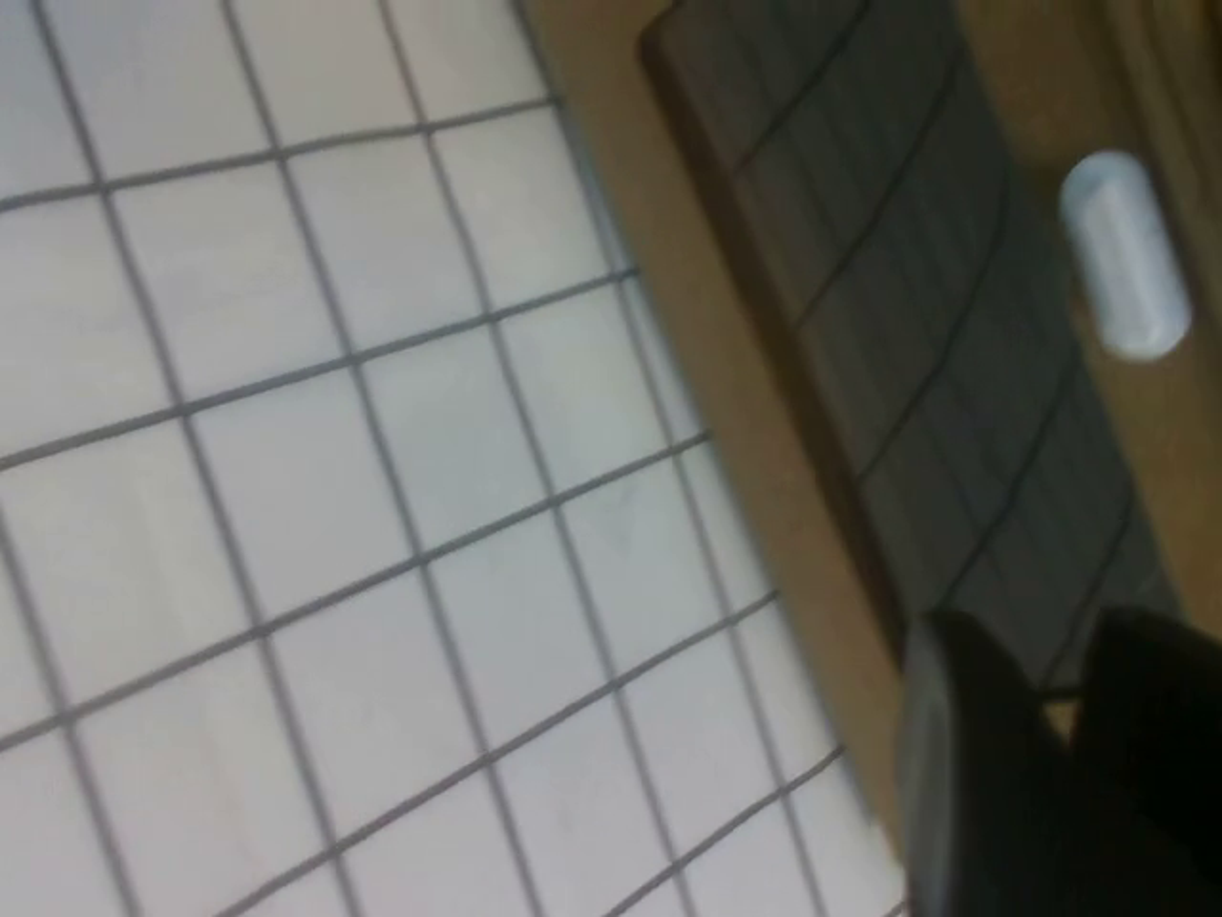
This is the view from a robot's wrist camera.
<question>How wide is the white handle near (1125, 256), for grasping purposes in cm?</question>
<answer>1.8 cm.</answer>
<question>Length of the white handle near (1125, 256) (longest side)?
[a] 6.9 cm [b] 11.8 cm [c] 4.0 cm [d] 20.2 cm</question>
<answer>c</answer>
